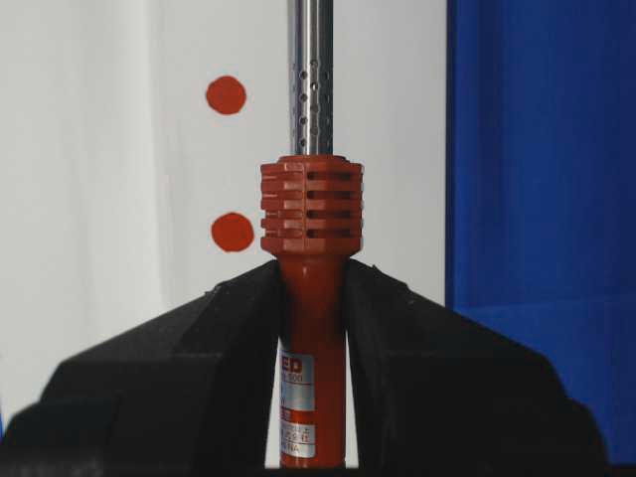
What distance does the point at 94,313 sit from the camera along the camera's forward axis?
0.305 m

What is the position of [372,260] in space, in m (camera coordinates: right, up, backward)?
(0.030, -0.007, -0.332)

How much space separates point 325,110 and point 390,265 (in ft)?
0.619

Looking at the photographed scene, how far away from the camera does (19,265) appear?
295 mm

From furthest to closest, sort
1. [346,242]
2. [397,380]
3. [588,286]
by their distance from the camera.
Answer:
[588,286]
[346,242]
[397,380]

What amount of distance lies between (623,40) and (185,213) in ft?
0.809

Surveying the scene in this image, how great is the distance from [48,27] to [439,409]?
269mm

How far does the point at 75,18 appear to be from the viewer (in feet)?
0.923

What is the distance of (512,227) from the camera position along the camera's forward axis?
0.346m

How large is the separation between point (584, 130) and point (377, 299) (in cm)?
27.9

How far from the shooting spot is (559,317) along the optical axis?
363mm

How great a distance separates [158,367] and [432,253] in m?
0.273

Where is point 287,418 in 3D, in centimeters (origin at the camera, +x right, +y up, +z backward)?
(-0.6, -4.1, -15.5)

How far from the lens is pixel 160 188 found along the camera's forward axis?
0.986ft

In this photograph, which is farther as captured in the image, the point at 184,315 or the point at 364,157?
the point at 364,157

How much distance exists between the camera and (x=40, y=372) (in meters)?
0.304

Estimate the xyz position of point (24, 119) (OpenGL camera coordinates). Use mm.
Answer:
(-128, 57, -285)

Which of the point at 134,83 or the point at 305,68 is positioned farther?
the point at 134,83

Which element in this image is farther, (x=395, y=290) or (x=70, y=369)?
(x=395, y=290)

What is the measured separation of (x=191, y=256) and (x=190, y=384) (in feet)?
0.777

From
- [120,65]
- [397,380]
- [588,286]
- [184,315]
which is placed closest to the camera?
[397,380]

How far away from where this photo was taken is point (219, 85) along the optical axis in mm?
296

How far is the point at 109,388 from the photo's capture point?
0.075 metres
